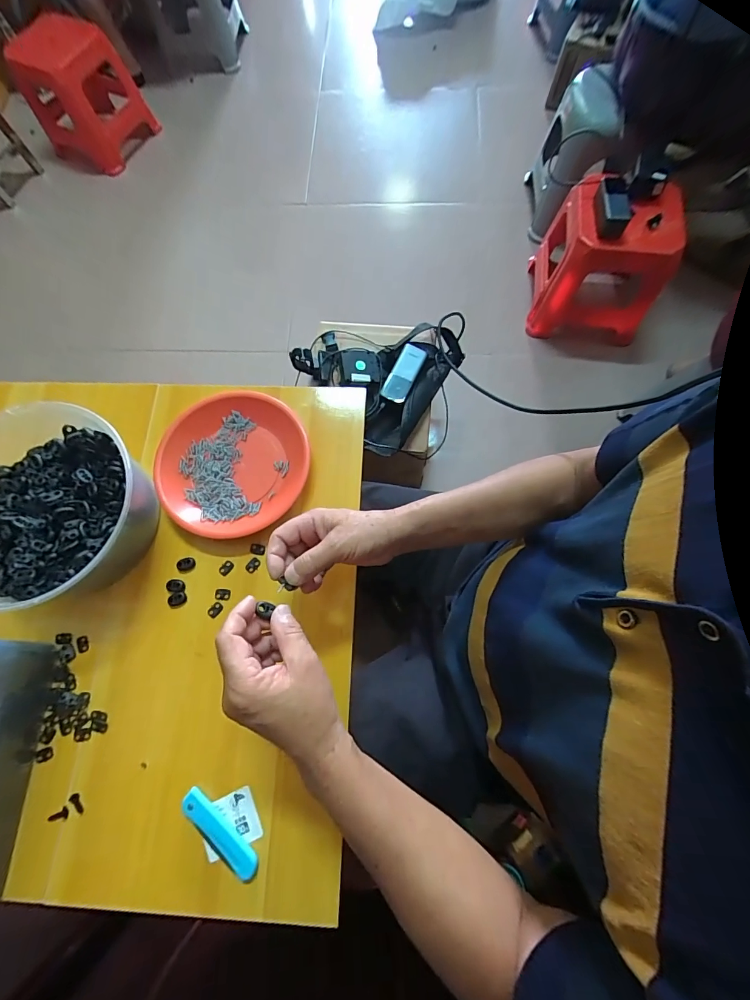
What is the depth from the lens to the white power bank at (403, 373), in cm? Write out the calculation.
Edges: (417, 346), (389, 401)
Actual size across the view ≈ 12.8 cm
Size in pixels = √((417 - 389)² + (401 - 346)²) = 62 px
Focal length ≈ 390 px
Distance = focal length × actual size / size in pixels = 390 × 12.8 / 62 = 80.5 cm
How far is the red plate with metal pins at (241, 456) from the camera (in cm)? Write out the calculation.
Edges: (153, 464), (309, 464)
Actual size across the view ≈ 20.2 cm
Size in pixels = 309 - 153 = 156 px
Distance = focal length × actual size / size in pixels = 390 × 20.2 / 156 = 50.5 cm
